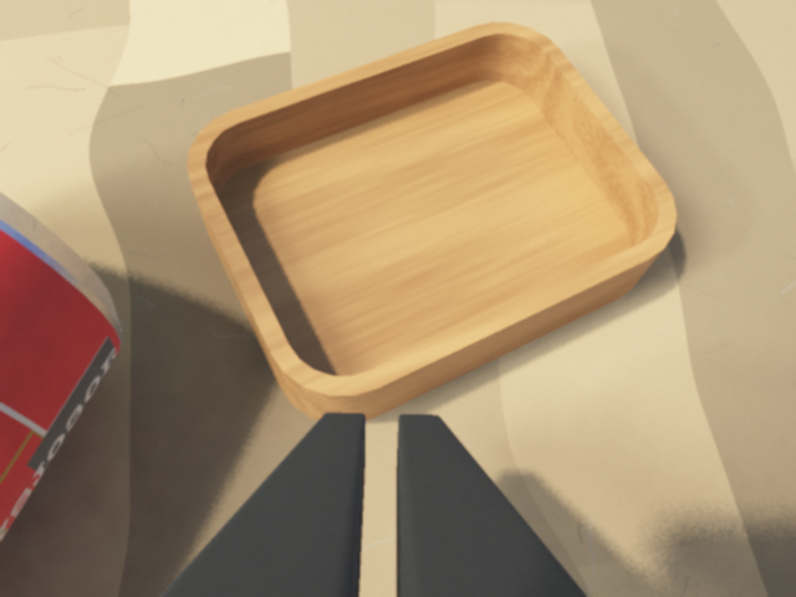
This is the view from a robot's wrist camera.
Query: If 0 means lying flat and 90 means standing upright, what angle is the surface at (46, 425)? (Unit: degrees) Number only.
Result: 89
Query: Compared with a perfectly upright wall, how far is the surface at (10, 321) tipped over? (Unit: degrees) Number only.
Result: 28
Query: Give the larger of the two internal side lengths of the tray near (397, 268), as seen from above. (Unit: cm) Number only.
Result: 7.6
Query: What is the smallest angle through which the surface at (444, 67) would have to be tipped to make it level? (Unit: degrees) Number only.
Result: 90
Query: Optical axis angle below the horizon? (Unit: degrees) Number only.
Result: 64
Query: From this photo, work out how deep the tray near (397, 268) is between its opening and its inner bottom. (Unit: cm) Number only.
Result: 1.4
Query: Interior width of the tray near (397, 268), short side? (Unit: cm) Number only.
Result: 5.7
